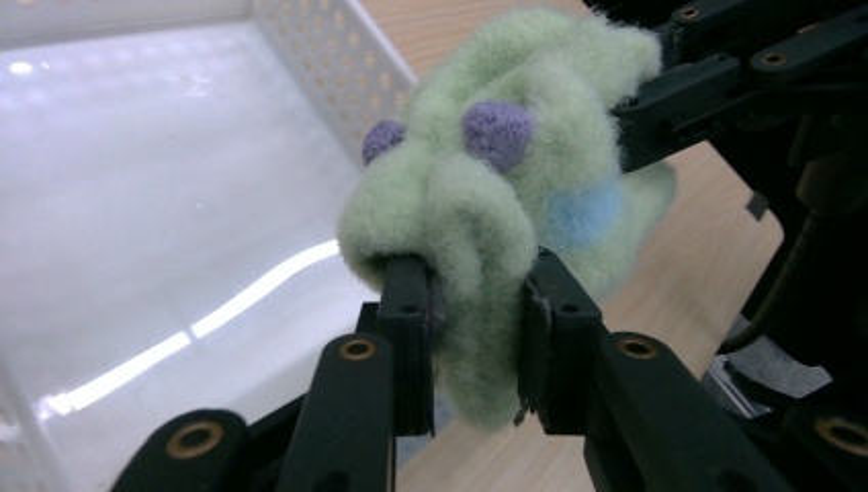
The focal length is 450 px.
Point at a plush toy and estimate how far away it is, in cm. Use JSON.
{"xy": [496, 179], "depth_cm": 8.8}
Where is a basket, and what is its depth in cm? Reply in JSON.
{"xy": [191, 109], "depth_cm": 25.7}
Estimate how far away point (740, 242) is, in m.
0.44
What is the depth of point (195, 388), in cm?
19.8
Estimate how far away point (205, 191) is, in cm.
24.0
